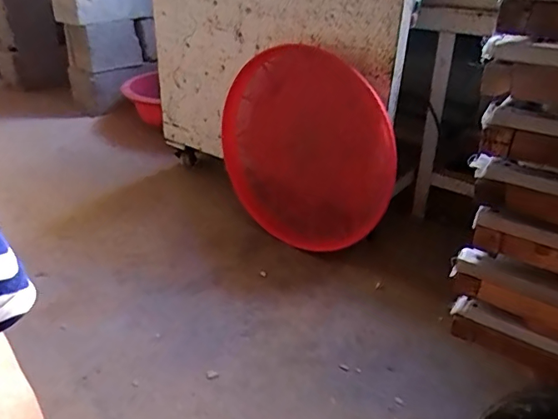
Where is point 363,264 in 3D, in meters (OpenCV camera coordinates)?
(0.214, 0.139, 1.246)

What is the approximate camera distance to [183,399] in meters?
0.857

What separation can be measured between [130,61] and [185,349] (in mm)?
1499

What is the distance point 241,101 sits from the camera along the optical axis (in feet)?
4.267

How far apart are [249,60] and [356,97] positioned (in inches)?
14.10

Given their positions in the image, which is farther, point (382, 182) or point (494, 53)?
point (382, 182)

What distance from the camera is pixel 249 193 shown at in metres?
1.361

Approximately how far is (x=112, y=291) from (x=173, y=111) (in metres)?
0.650

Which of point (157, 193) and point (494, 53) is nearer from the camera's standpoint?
point (494, 53)

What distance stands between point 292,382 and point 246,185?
0.612 meters

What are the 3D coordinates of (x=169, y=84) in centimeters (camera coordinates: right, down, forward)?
(-33.3, -38.0, 149.9)

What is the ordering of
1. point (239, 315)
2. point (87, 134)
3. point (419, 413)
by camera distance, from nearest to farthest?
1. point (419, 413)
2. point (239, 315)
3. point (87, 134)

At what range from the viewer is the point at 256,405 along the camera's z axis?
0.851 metres

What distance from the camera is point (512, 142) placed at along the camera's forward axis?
0.398 m

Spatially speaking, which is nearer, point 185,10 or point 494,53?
point 494,53

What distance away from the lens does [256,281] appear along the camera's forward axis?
1.154m

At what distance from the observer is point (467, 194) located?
1256 millimetres

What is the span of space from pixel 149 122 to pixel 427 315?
1.359 metres

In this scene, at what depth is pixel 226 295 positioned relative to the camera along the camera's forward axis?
1126 mm

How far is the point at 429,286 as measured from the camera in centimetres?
110.2

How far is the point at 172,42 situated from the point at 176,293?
0.735 meters

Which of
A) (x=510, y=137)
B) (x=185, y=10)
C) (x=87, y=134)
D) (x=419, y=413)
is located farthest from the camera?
(x=87, y=134)

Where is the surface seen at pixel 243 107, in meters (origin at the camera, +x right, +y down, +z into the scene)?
(-0.094, -0.272, 1.307)
